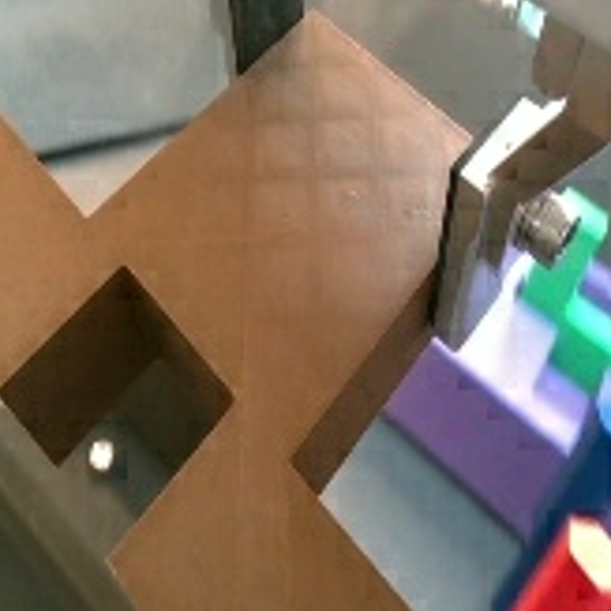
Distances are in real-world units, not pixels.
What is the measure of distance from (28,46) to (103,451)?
26.2cm

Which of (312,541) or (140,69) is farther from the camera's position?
(140,69)

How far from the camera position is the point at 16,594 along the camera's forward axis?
0.22 metres

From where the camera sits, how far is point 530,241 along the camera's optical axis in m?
0.11

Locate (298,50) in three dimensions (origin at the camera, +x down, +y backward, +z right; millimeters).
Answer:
(-49, -152, -2)

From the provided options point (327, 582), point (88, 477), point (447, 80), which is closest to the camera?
point (327, 582)

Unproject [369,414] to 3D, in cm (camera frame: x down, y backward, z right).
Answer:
(1.9, -13.3, 1.5)

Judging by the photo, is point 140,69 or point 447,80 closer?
point 140,69

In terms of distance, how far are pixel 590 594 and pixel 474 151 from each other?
4.77 inches

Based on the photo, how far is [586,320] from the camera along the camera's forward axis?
0.38 m

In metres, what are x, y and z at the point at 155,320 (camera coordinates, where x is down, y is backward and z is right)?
(0.003, -0.131, -0.033)

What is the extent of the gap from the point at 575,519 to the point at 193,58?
434 mm

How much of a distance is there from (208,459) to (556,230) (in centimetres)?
7.4

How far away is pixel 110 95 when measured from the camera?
0.46 metres

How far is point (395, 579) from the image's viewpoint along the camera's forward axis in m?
0.28

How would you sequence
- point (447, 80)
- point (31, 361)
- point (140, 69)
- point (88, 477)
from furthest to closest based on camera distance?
point (447, 80) > point (140, 69) > point (88, 477) > point (31, 361)

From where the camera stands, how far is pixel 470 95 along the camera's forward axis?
0.59 metres

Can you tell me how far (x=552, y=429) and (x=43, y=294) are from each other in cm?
26.3

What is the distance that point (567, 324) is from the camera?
0.38 m

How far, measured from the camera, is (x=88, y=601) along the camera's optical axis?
187 mm

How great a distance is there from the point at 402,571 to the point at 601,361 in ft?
0.60

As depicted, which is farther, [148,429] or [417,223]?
[148,429]

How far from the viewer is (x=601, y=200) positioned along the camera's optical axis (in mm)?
543
